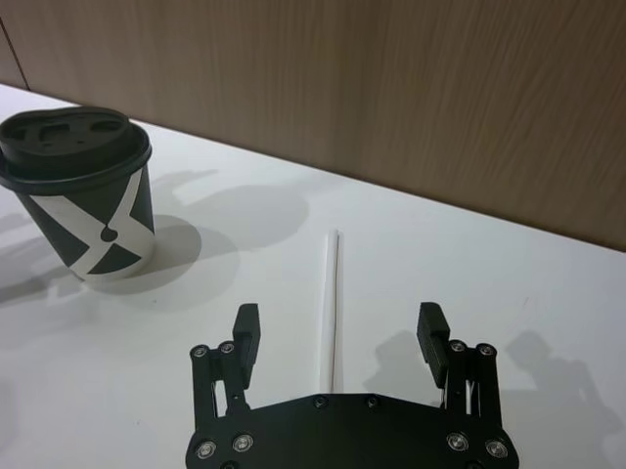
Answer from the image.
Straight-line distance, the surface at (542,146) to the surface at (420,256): 14 cm.
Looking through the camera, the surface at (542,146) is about 31 cm away.
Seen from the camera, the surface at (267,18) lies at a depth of 35 cm.
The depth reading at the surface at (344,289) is 29 cm.
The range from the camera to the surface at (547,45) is 27 cm.
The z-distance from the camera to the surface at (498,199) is 36 cm.
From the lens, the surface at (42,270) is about 29 cm away.
